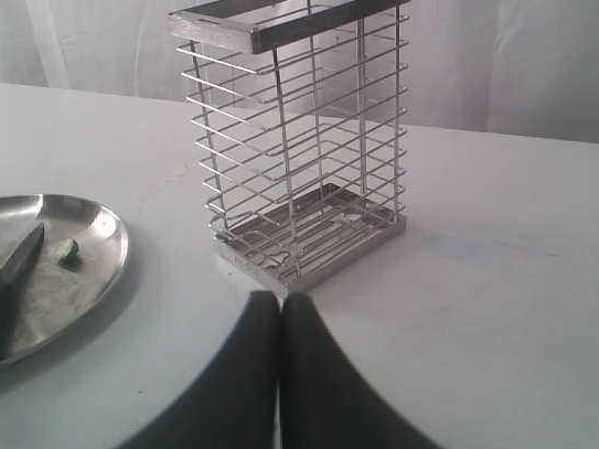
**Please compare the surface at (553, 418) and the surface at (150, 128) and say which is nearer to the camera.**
surface at (553, 418)

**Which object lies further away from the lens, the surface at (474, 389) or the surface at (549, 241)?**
surface at (549, 241)

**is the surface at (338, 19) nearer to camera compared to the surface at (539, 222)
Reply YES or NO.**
YES.

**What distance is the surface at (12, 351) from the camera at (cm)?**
38.3

